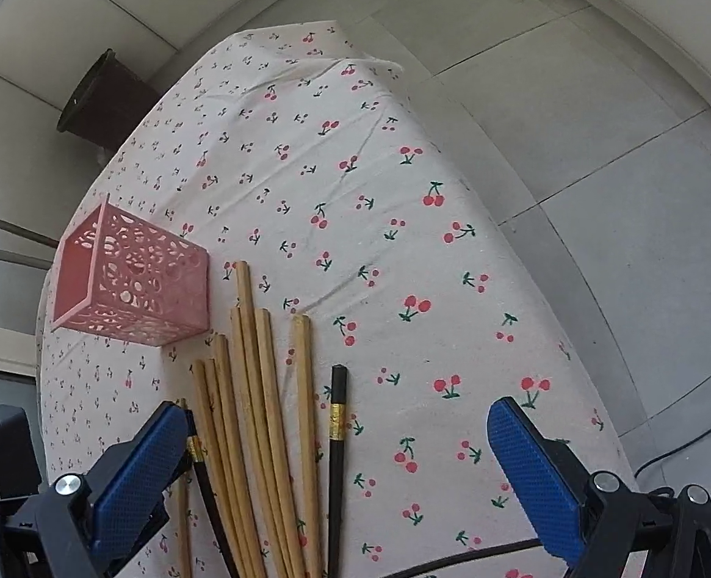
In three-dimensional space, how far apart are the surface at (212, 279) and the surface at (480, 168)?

38.8 cm

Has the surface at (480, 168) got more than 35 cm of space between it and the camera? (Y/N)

Y

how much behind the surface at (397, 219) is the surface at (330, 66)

7.4 cm

